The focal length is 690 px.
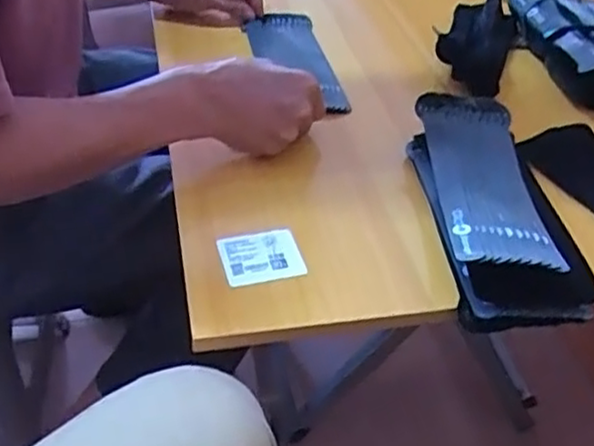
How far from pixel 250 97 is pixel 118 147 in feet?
0.405

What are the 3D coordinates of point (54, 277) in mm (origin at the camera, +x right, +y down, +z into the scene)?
(-231, 52, 656)

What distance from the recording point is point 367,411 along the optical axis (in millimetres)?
1023

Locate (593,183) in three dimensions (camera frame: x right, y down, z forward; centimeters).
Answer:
(27.0, -3.6, 64.0)

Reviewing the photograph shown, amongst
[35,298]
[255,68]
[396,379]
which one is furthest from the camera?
[396,379]

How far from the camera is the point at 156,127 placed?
0.541m

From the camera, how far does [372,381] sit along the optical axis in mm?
1002

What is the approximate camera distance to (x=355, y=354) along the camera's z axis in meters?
0.872

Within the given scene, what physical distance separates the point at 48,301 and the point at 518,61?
0.582 m

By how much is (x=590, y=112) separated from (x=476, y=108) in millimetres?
177

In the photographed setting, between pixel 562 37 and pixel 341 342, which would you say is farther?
pixel 341 342

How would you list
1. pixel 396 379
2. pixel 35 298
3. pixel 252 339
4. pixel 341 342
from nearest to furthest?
pixel 252 339, pixel 35 298, pixel 341 342, pixel 396 379

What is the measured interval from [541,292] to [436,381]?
526 millimetres

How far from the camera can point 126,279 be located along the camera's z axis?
0.700 meters

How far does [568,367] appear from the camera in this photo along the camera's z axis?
0.950m

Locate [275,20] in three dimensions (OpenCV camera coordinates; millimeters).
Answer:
(-26, -242, 812)

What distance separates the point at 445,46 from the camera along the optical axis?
0.730m

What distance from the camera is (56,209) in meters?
0.619

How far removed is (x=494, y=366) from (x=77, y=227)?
0.607 m

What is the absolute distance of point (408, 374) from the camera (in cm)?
99.0

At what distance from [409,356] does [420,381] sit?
0.046m

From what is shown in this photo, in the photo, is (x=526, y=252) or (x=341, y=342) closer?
(x=526, y=252)

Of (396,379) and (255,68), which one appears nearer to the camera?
(255,68)
